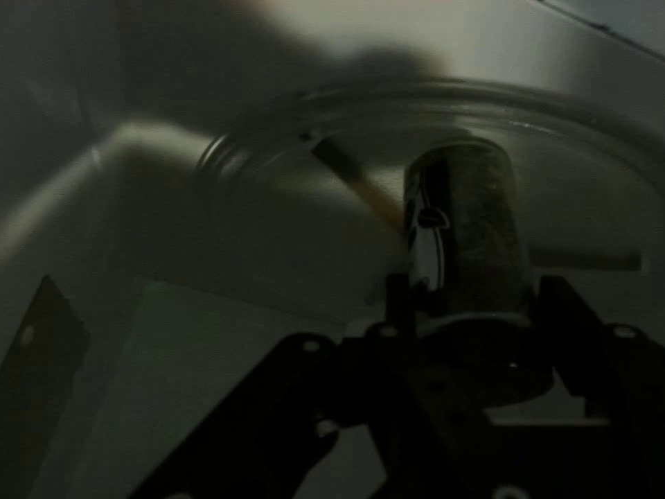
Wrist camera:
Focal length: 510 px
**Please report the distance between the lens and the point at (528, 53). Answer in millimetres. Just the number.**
163

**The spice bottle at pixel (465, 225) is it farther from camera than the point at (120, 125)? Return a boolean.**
false

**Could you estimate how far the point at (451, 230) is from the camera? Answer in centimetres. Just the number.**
16.4

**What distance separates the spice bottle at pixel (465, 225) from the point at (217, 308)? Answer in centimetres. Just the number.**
32.5

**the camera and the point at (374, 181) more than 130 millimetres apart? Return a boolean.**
true

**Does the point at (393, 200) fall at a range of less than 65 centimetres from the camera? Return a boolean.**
true

